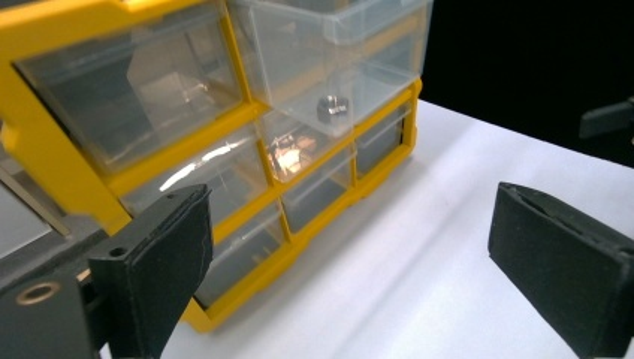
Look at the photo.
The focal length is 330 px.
Which one is deeper in the image, the point at column 223, row 323 or the point at column 75, row 69?
Answer: point at column 223, row 323
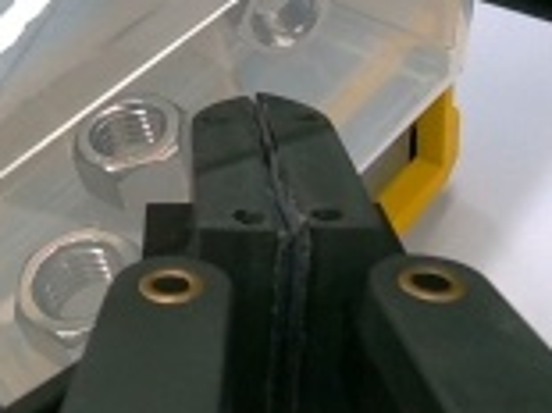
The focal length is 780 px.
Which one is deeper in the image, the point at column 457, row 62 or the point at column 489, row 386?
Answer: point at column 457, row 62
